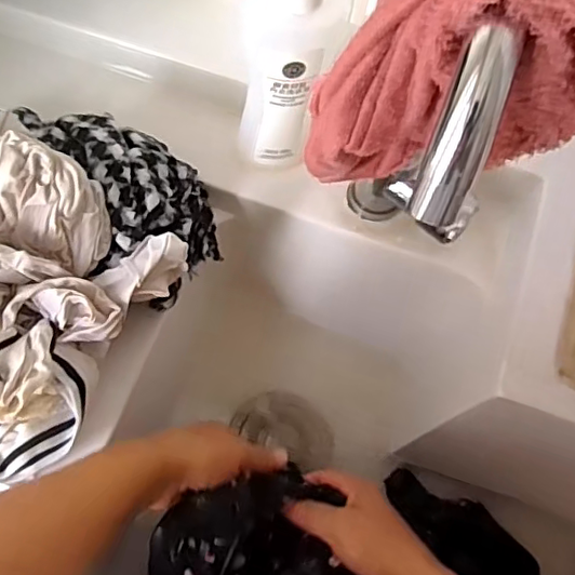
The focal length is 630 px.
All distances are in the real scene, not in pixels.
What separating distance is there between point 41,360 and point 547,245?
0.391 m

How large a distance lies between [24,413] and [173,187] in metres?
0.205

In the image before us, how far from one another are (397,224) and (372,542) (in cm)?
25.5

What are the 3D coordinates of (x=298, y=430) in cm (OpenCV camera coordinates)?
(0.6, 14.5, 64.6)

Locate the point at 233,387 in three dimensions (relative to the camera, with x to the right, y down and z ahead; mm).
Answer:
(-60, 104, 652)

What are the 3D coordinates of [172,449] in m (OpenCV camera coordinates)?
(-0.082, 0.111, 0.426)

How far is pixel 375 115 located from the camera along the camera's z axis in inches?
12.33

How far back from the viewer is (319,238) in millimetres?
548

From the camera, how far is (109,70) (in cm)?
57.3

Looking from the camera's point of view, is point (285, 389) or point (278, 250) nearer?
point (278, 250)

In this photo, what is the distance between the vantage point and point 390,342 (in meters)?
0.591

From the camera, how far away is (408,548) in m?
0.438

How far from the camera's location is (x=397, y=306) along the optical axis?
56.7 cm

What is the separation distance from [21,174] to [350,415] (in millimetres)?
403

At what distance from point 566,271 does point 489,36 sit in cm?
30.1

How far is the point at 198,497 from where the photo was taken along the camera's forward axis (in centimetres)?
45.4

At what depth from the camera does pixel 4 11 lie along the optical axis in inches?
22.28

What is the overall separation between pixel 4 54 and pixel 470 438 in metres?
0.590

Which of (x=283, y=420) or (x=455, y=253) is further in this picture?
(x=283, y=420)

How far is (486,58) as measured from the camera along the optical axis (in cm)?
25.1
